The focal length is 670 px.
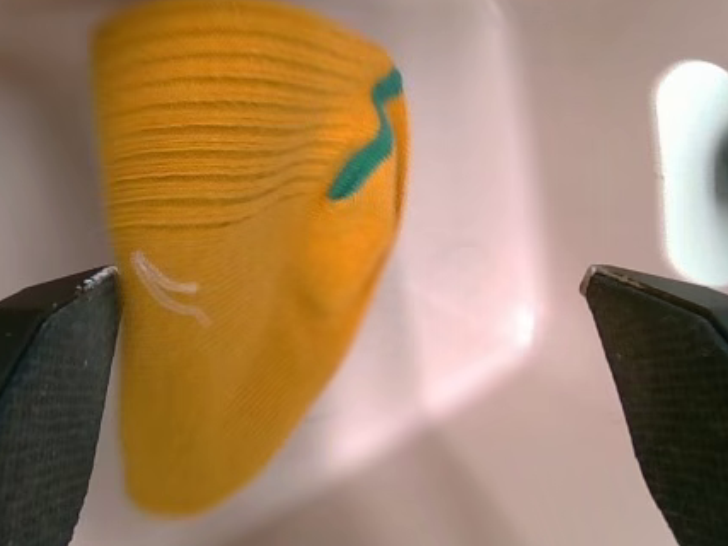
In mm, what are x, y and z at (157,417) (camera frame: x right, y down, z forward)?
(-35, 24, 112)

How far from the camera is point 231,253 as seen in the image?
0.108 m

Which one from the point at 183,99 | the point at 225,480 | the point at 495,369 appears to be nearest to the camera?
the point at 183,99

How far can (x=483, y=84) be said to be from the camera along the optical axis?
228 mm

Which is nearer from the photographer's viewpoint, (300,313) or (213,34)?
(213,34)

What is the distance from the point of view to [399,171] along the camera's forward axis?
0.161 meters

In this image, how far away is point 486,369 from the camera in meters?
0.253

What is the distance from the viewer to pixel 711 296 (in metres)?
0.085

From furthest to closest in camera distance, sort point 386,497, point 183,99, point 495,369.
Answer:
point 495,369, point 386,497, point 183,99

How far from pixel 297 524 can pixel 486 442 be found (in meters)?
0.067

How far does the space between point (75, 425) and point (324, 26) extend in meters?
0.076

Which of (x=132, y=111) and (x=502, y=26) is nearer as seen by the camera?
(x=132, y=111)

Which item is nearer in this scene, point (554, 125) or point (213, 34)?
point (213, 34)

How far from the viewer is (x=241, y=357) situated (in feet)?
0.391

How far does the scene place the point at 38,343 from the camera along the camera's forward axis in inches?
2.71

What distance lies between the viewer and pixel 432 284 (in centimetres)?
23.5

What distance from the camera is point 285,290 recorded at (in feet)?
0.415

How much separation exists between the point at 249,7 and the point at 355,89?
33 millimetres

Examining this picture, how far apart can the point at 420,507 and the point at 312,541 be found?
0.110 feet

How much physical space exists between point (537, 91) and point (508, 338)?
0.091 m

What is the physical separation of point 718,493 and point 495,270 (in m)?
0.173

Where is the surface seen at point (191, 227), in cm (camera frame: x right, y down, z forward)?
(-2.7, -0.7, 10.2)

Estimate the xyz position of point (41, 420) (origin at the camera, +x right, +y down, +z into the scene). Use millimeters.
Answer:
(-34, 16, 69)
